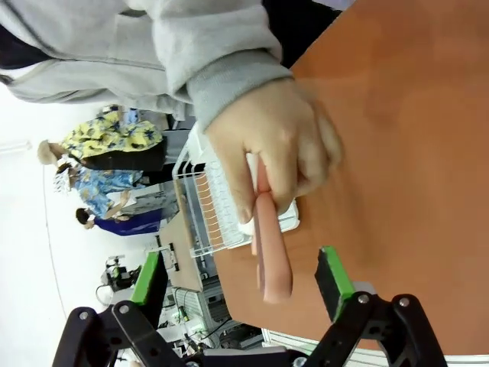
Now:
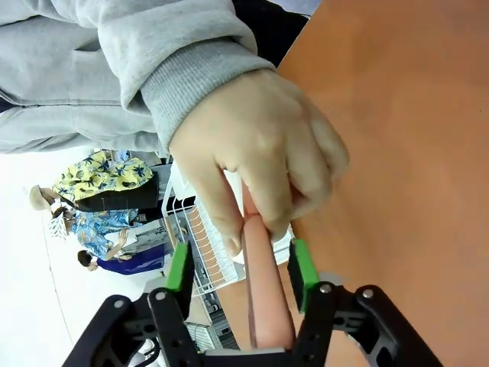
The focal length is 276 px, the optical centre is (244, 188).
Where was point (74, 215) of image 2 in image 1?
[78, 172]
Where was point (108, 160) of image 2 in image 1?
[119, 120]
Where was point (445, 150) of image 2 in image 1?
[441, 152]
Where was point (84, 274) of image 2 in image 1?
[79, 231]
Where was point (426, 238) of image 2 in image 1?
[415, 225]
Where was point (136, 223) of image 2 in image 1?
[139, 185]
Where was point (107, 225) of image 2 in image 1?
[110, 184]
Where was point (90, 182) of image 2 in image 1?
[100, 140]
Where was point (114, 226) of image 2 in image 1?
[117, 186]
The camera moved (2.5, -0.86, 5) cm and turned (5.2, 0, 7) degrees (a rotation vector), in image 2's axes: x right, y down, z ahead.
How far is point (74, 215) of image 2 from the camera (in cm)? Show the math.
Match in image 1: (78, 172)
Lens distortion: too large to triangulate
Depth ≈ 226.9 cm
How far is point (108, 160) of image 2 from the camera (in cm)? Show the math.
Match in image 1: (119, 120)
Lens distortion: too large to triangulate
Depth ≈ 179.1 cm
